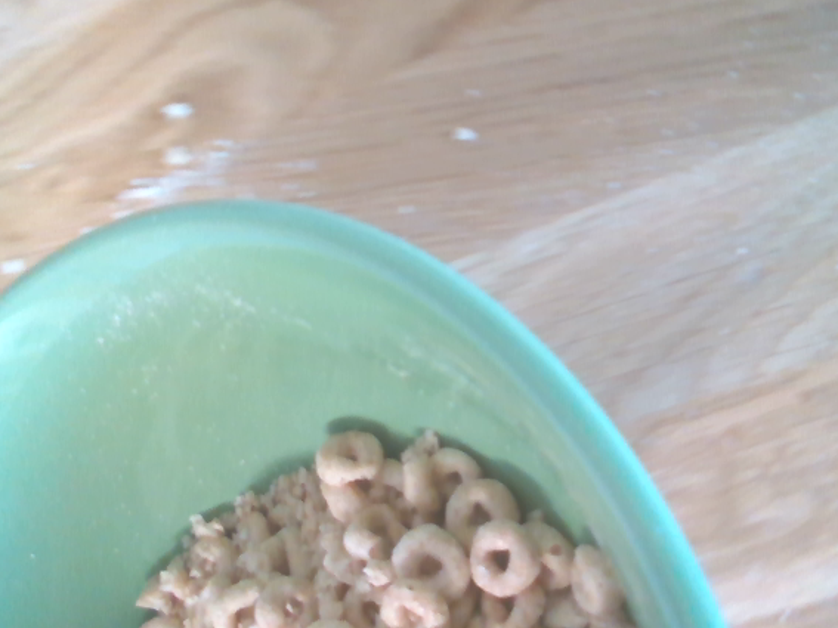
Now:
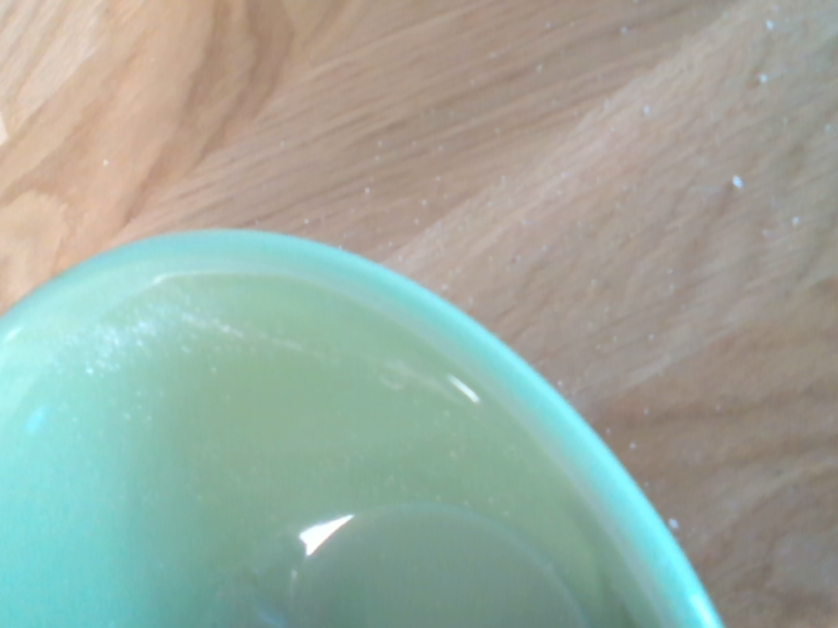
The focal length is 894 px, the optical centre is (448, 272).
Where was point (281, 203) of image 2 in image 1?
[629, 70]
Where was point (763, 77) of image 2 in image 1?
out of view
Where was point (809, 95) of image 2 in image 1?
out of view
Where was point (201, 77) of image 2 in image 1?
out of view
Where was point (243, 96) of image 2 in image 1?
out of view
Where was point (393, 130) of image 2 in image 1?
[776, 22]
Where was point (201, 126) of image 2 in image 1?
out of view
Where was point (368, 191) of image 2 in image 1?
[738, 76]
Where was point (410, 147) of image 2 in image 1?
[793, 41]
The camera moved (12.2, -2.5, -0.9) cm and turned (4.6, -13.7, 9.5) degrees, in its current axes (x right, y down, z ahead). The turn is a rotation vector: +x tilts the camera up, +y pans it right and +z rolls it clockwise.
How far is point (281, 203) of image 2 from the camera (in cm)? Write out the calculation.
Same point in image 1: (629, 70)
Lens distortion: small
Corrected for the turn = (629, 70) rotated by (-4.6, 13.7, -9.5) degrees = (828, 85)
Disparity in x = 828 - 281 = 547 px
Pixels from centre = 828 - 448 = 380 px
Depth = (focal length * move right - pixels from centre * move ahead) / disparity = (894 * 12.2 - 380 * (-0.9)) / 547 = (10906.8 - (-342)) / 547 = 11248.8 / 547 = 20.6 cm
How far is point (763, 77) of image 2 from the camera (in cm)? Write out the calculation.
Same point in image 1: out of view, so can't triangulate
Depth ~ 15.7 cm
